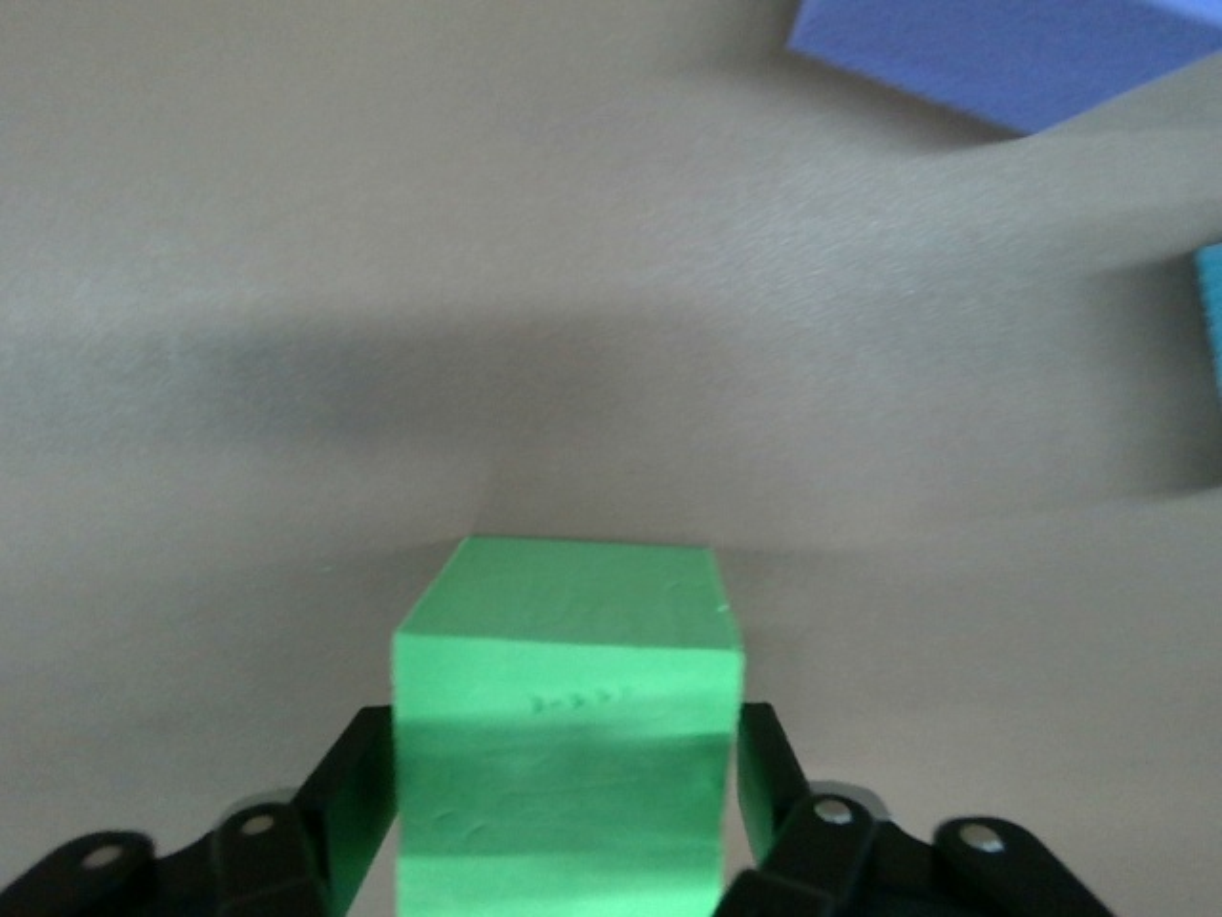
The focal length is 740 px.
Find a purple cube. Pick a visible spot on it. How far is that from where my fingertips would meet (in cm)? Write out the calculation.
Where the fingertips would meet: at (566, 730), depth ≈ 16.4 cm
Purple cube: at (995, 46), depth ≈ 13.8 cm
Ahead = object depth − fingertip depth = 13.8 − 16.4 = -2.6 cm
Right of the fingertips ≈ 8.2 cm
Down from the fingertips ≈ -13.8 cm
Straight-line distance = √(ahead² + right² + down²) = √((-2.6)² + 8.2² + (-13.8)²) = 16.3 cm
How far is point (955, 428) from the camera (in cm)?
18.0
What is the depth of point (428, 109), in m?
0.17
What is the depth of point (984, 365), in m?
0.18
